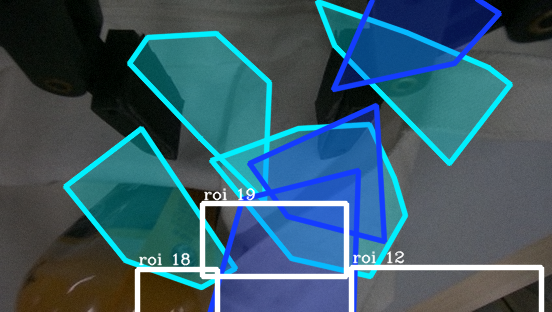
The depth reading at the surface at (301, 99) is 12cm.
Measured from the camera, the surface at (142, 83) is 8cm away.
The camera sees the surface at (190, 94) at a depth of 12cm.
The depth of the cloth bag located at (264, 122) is 12cm.
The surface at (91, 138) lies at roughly 11cm from the camera.
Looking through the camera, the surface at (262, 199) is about 13cm away.
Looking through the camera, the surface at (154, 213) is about 10cm away.
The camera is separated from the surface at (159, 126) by 9cm.
